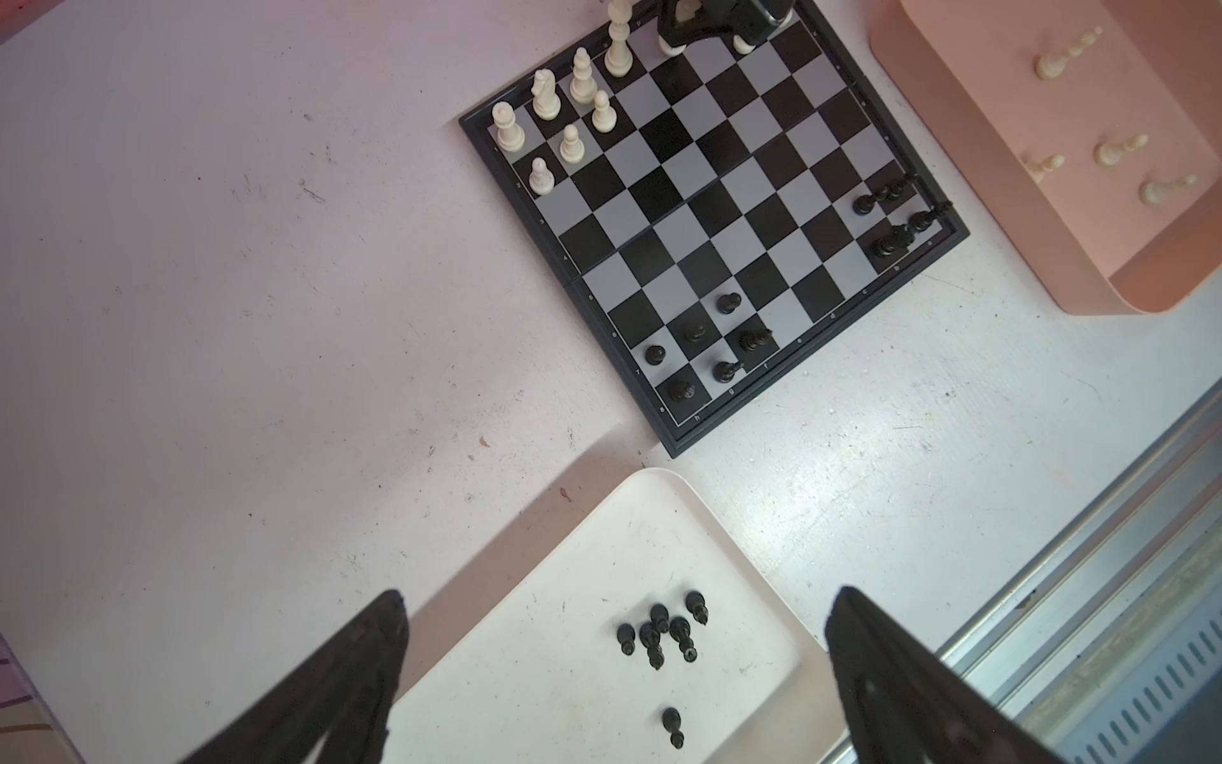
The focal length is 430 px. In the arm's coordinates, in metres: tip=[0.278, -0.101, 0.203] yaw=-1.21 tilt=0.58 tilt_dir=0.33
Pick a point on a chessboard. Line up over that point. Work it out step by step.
Chessboard: pixel (702, 205)
Going straight down, the gripper lands at: (602, 491)
Gap right in the image ≈ 0.066 m
Gap up in the image ≈ 0.177 m
Image right, in the arm's axes = (cos(yaw), sin(yaw)) = (cos(-1.21), sin(-1.21)) = (0.353, -0.936)
Image up, in the arm's axes = (-sin(yaw), cos(yaw)) = (0.936, 0.353)
Move = gap right · image right + gap up · image up = 0.066 · (0.353, -0.936) + 0.177 · (0.936, 0.353) = (0.189, 0.001) m
New position = tip + move = (0.278, -0.101) + (0.189, 0.001) = (0.467, -0.100) m
Length of the move = √(0.189² + 0.001²) = 0.189 m
Lined up before the move (within 0.02 m)? 0.189 ≥ 0.02, so no
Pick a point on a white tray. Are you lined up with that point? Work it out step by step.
White tray: pixel (536, 691)
Going straight down, the gripper lands at: (602, 491)
Gap right in the image ≈ -0.042 m
Gap up in the image ≈ -0.118 m
Image right, in the arm's axes = (cos(yaw), sin(yaw)) = (cos(-1.21), sin(-1.21)) = (0.353, -0.936)
Image up, in the arm's axes = (-sin(yaw), cos(yaw)) = (0.936, 0.353)
Move = gap right · image right + gap up · image up = -0.042 · (0.353, -0.936) + (-0.118) · (0.936, 0.353) = (-0.125, -0.002) m
New position = tip + move = (0.278, -0.101) + (-0.125, -0.002) = (0.153, -0.103) m
Length of the move = √((-0.125)² + (-0.002)²) = 0.125 m
Lined up (within 0.02 m)? 0.125 ≥ 0.02, so no
